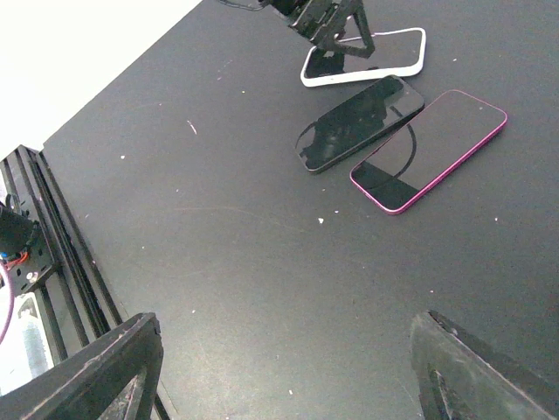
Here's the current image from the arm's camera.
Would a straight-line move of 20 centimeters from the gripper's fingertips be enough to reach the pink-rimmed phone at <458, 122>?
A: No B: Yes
A
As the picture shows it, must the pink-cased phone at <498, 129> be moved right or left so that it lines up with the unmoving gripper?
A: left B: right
A
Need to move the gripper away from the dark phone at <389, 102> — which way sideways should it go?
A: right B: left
B
